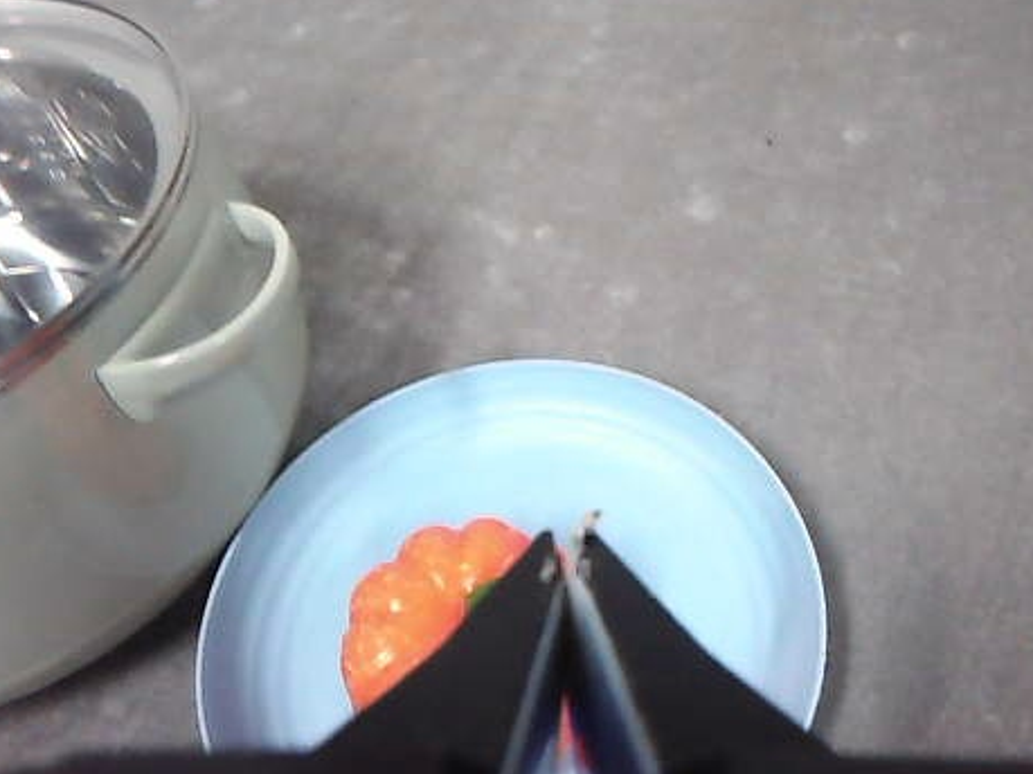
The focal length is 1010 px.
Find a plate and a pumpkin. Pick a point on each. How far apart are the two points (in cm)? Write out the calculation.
Plate: pixel (707, 525), depth: about 36.2 cm
Pumpkin: pixel (419, 615), depth: about 29.3 cm
Difference in the image plane: about 9.4 cm
Depth difference = 36.2 - 29.3 = 6.9 cm
Straight-line distance = sqrt(difference in the image plane^2 + depth difference^2) = sqrt(9.4^2 + 6.9^2) = 11.7 cm
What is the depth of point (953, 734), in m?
0.312
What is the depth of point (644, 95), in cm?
53.6
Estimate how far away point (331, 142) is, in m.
0.540
